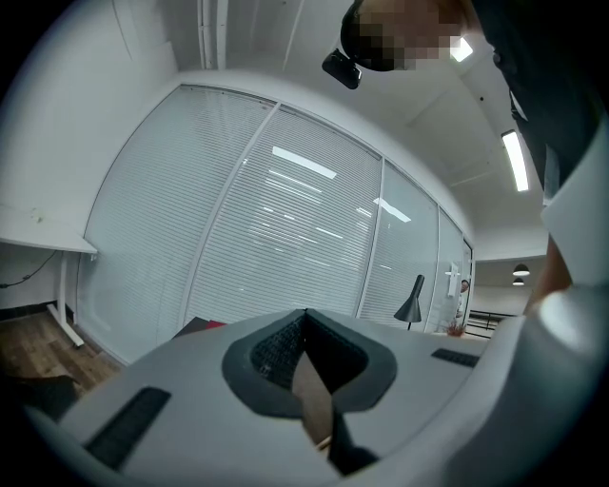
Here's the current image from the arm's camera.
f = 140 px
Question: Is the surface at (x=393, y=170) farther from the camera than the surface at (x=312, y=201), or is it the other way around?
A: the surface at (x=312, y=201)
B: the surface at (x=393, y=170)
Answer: B

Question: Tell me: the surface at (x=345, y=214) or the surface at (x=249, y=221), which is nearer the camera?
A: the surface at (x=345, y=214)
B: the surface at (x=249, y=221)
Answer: B

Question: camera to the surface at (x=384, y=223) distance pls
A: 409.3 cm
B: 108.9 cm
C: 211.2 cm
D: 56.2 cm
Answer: B

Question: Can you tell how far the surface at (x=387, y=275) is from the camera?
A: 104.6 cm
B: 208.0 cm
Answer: A

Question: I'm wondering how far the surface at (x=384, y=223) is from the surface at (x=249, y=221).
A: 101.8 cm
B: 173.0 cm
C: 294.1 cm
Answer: A

